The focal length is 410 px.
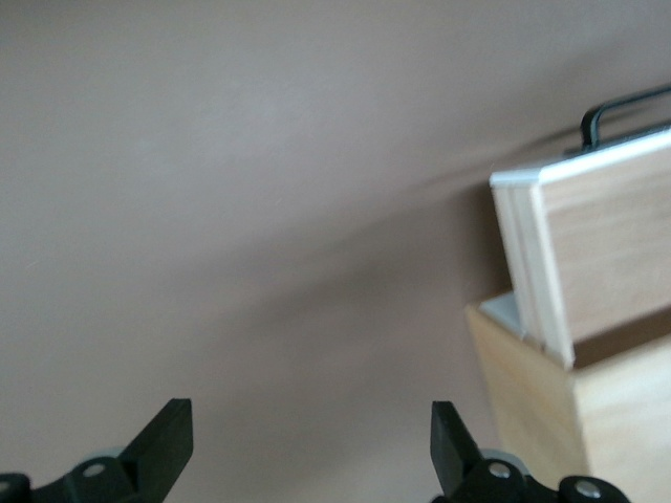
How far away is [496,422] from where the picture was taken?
1.799ft

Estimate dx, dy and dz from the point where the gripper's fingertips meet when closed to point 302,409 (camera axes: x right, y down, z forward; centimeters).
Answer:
(-3.5, 13.0, 34.4)

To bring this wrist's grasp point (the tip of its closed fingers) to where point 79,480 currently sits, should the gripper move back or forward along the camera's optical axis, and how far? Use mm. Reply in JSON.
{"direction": "back", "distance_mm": 63}

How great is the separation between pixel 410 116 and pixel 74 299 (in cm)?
42.4

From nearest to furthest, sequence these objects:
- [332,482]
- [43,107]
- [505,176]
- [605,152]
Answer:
[605,152], [505,176], [43,107], [332,482]

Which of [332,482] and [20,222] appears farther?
[332,482]

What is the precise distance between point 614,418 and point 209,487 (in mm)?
458

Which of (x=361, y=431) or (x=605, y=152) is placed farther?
(x=361, y=431)

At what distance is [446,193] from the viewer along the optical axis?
48.7 cm

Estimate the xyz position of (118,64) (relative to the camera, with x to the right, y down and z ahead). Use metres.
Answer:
(-0.222, -0.193, 0.406)

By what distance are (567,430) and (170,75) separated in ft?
1.718

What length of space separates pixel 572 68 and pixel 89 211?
56.9 centimetres

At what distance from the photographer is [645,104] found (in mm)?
495

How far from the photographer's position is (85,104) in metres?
0.408

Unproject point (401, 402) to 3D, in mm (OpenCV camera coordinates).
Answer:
(81, 192, 530)

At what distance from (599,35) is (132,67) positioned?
52.1cm

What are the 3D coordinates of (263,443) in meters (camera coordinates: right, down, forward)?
(-0.094, 0.236, 0.508)

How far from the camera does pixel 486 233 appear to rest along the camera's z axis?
1.663ft

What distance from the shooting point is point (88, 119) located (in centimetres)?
41.1

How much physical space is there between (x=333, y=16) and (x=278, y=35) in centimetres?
6.2

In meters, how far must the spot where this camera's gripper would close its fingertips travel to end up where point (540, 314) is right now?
0.292

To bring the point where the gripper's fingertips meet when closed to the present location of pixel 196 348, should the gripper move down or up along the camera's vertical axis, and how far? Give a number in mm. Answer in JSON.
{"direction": "down", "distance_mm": 46}

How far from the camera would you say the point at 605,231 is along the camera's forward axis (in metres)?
0.399

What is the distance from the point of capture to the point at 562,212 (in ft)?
1.269

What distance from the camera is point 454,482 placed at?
11.8 cm

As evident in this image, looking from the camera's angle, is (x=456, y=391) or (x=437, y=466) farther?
(x=456, y=391)

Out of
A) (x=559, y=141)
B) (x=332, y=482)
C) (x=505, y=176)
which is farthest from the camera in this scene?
(x=332, y=482)
